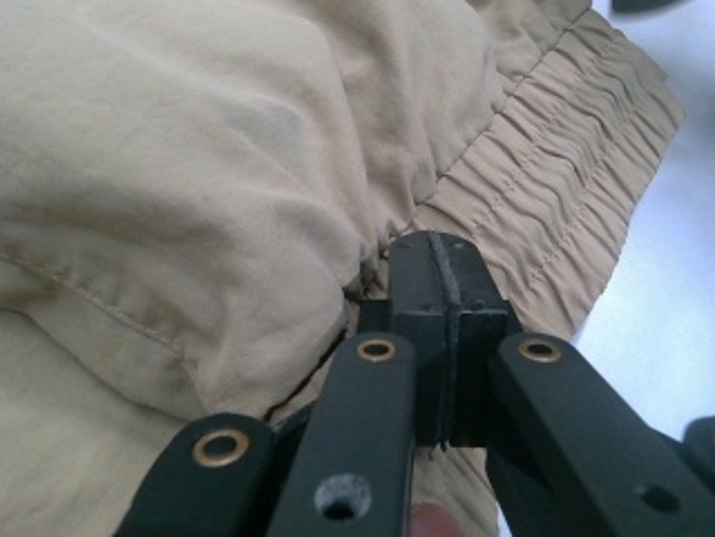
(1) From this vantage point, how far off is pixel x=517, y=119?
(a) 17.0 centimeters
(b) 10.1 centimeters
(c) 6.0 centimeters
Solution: (a) 17.0 centimeters
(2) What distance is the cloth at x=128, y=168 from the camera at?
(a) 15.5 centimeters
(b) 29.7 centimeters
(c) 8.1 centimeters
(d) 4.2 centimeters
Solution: (c) 8.1 centimeters
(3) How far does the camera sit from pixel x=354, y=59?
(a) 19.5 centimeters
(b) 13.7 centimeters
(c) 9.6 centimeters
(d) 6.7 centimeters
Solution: (b) 13.7 centimeters
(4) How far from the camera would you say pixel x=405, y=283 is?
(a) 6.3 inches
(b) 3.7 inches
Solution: (b) 3.7 inches
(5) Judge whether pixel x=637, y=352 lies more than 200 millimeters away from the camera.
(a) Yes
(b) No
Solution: (b) No
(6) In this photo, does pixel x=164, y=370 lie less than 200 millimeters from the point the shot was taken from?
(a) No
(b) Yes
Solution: (b) Yes
